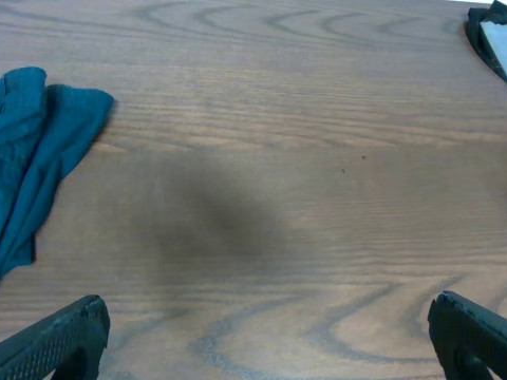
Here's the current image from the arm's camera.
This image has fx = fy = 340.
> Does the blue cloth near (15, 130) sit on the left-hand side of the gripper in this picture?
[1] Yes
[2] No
[1] Yes
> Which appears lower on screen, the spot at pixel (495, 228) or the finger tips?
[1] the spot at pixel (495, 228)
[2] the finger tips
[2] the finger tips
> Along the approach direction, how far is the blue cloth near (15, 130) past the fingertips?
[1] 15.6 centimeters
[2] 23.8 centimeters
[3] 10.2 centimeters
[2] 23.8 centimeters
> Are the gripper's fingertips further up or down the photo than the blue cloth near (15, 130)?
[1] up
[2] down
[2] down
